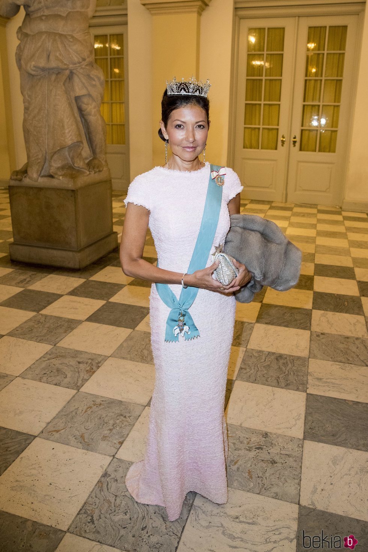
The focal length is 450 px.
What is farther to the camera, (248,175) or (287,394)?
(248,175)

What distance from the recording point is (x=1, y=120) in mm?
9023

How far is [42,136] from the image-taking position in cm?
437

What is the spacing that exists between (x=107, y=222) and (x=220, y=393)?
12.0 feet

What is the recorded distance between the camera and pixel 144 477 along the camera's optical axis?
1.81 m

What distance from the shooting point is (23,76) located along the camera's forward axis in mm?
4328

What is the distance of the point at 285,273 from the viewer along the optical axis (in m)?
1.55

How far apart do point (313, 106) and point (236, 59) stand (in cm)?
161

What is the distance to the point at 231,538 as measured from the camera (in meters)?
1.67

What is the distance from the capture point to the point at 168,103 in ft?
4.72

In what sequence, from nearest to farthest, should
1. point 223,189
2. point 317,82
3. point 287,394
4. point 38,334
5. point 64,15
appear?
point 223,189, point 287,394, point 38,334, point 64,15, point 317,82

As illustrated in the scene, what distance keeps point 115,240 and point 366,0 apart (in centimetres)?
549

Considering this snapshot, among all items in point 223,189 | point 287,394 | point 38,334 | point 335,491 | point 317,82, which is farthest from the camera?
point 317,82

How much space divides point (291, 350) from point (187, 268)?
1.83m

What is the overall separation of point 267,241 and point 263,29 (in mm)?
7567

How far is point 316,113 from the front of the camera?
26.1 feet

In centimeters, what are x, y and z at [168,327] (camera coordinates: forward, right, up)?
(151, -5, -17)

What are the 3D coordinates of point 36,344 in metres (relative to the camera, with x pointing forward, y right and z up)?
(3.05, -1.00, -0.47)

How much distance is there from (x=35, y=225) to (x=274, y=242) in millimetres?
3506

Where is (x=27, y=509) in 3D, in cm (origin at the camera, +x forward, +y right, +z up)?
(179, -62, -93)

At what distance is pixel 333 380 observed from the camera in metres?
2.70

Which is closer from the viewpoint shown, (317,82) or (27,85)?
(27,85)

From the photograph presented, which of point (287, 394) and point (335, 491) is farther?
point (287, 394)
